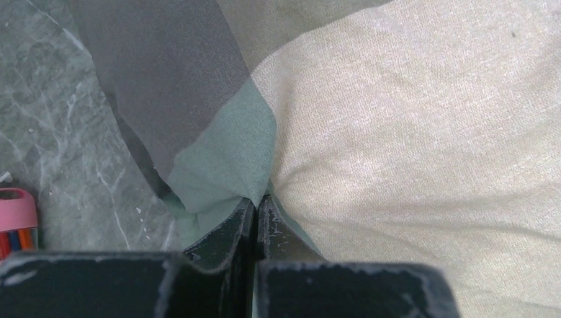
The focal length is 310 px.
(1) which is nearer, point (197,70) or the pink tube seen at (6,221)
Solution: point (197,70)
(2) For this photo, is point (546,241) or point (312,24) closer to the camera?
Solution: point (312,24)
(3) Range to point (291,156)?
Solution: 13.5 cm
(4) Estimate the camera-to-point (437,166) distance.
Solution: 14.5 cm
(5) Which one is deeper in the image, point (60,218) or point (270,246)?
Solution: point (60,218)
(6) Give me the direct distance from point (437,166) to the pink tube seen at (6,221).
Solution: 34.6 cm
